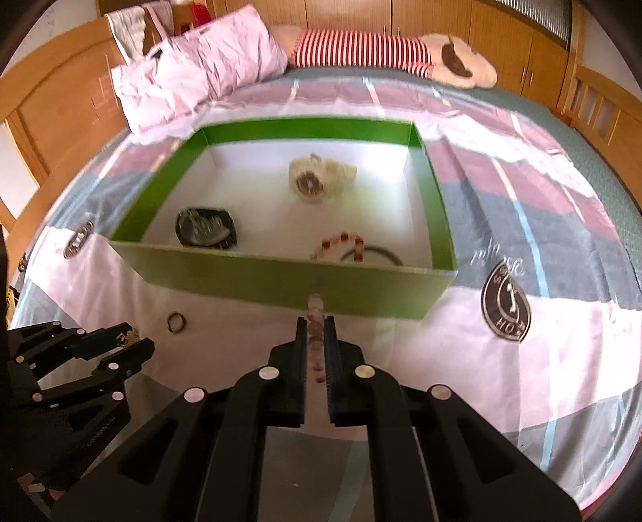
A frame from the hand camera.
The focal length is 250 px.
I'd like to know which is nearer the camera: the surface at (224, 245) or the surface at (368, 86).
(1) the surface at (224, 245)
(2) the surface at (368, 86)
(1)
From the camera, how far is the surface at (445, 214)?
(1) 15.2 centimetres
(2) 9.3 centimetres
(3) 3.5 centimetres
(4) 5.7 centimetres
(1)
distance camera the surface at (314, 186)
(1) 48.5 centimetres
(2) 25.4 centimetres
(2)
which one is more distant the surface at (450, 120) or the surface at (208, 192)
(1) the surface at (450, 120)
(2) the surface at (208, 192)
(1)
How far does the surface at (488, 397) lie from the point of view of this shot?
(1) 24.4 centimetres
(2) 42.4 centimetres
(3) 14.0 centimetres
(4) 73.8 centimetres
(3)
